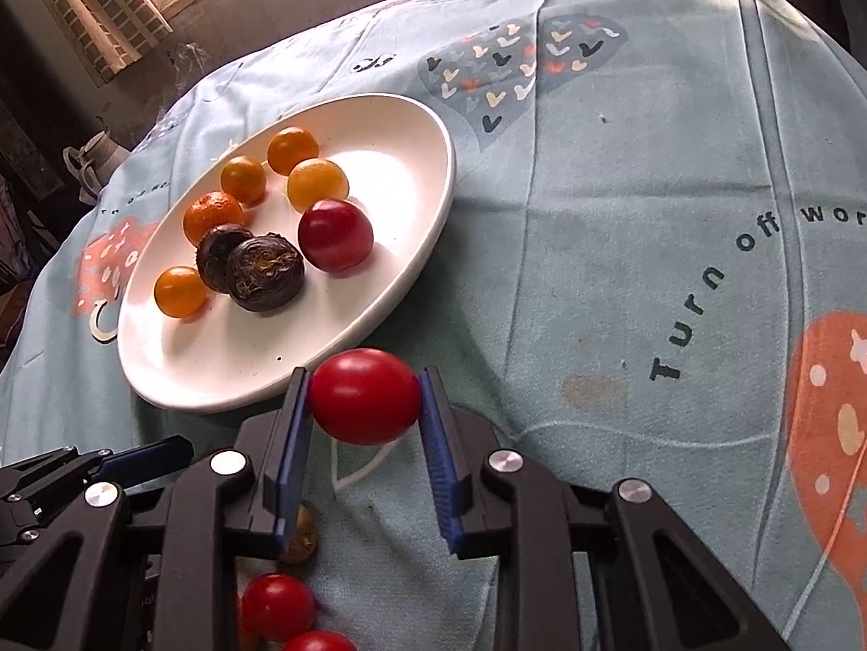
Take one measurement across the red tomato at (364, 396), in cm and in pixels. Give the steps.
Physical span ≈ 2.7 cm
Edges: (364, 347), (364, 445)
Apparent span = 445 - 347 = 98 px
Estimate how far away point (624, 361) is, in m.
0.145
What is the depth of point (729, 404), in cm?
10.9
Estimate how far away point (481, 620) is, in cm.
11.1
